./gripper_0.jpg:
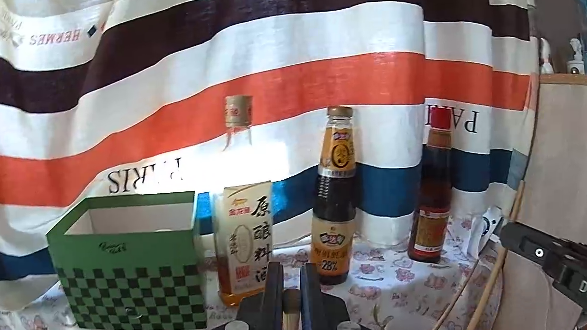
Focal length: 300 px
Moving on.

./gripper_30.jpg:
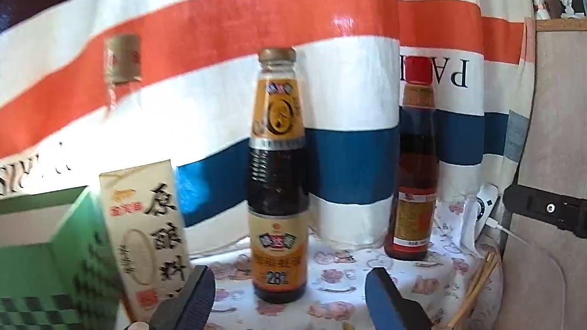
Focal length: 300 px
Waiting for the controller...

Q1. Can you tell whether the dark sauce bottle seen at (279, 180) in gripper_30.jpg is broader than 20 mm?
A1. Yep

